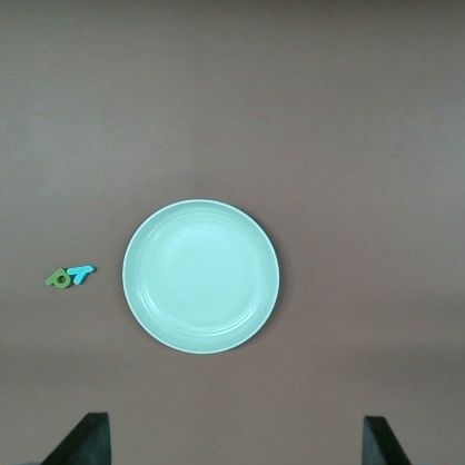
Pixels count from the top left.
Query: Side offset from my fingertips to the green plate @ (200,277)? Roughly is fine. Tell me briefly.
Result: 7 cm left, more or less.
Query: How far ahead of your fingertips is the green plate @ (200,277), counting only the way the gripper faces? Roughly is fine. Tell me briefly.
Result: Close to 40 cm.
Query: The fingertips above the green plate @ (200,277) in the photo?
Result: No.
